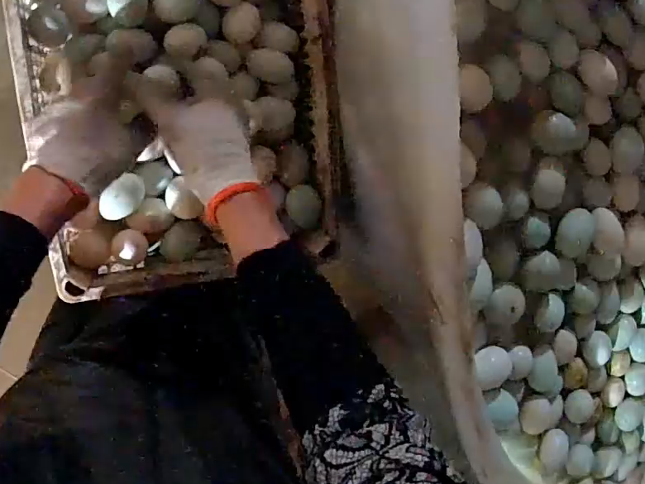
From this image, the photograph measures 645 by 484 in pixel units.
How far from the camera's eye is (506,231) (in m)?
0.452

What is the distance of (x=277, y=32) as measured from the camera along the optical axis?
527 mm

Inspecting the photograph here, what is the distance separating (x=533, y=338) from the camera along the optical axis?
1.649ft

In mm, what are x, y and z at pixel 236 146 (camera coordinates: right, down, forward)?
(-65, -77, 398)

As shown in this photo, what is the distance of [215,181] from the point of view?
1.249 feet

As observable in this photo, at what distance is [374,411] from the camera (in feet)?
1.058

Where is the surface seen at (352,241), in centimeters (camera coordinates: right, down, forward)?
(3.3, -0.1, 55.3)

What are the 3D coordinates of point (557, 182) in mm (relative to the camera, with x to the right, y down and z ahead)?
(244, -70, 476)

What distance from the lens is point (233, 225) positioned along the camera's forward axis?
38.6cm

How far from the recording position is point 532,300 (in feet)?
1.596

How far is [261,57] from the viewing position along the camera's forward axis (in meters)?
0.516

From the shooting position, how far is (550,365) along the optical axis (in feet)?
1.735
